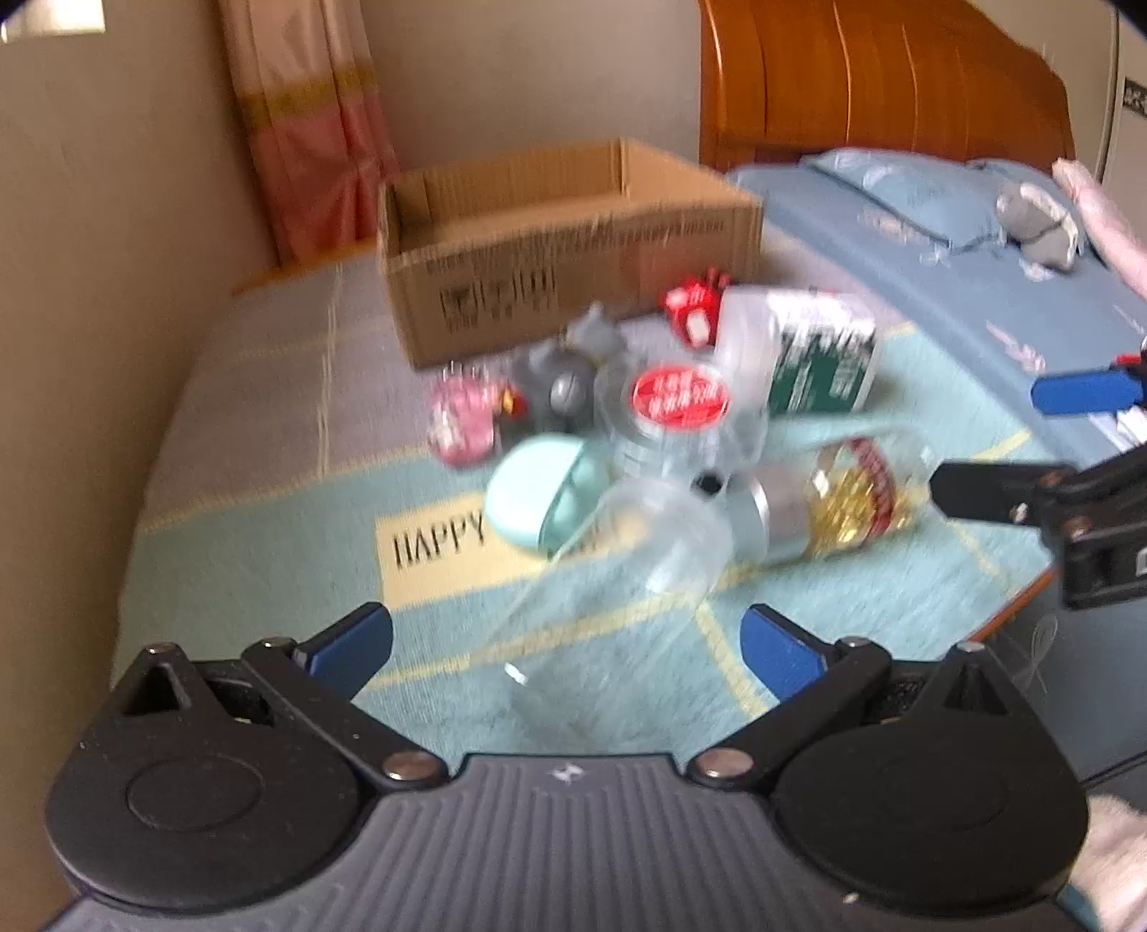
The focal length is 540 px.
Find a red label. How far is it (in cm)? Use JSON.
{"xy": [671, 396], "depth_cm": 23.3}
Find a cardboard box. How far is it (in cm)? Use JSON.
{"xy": [492, 254], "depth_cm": 28.0}
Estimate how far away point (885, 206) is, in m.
0.821
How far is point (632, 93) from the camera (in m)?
0.979
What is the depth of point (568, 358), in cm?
24.3
